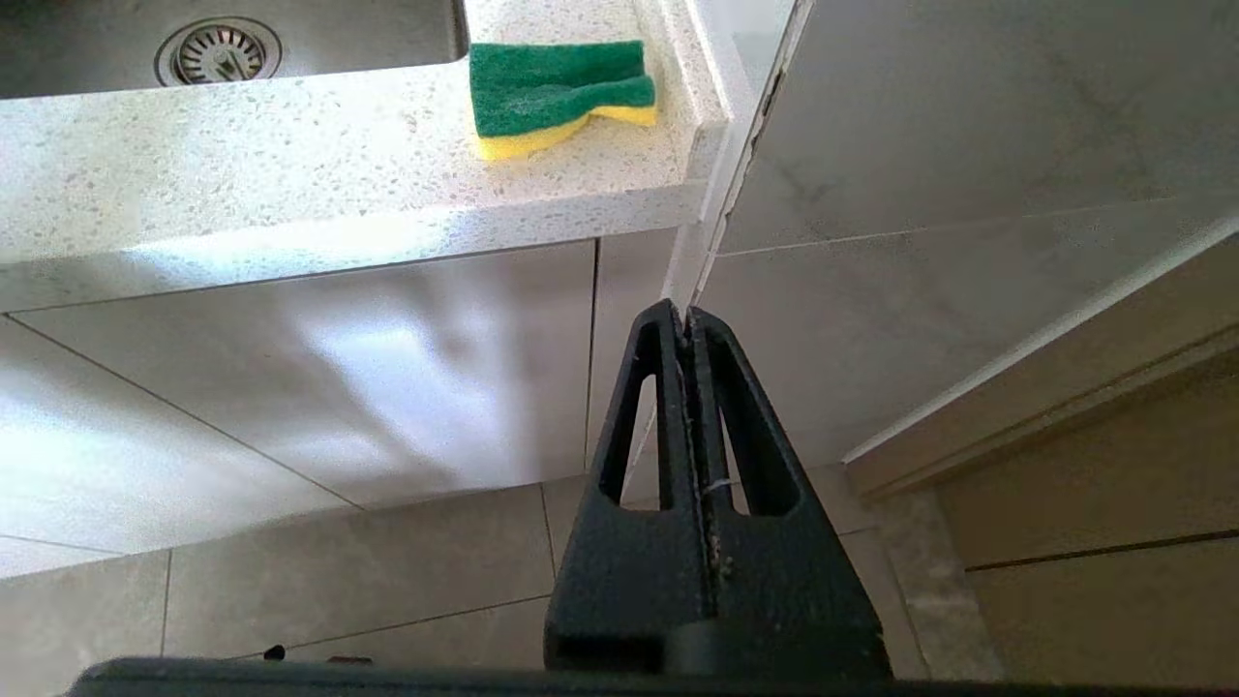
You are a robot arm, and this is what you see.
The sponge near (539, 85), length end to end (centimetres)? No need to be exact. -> 10 centimetres.
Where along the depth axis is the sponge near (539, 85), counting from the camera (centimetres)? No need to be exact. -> 34 centimetres.
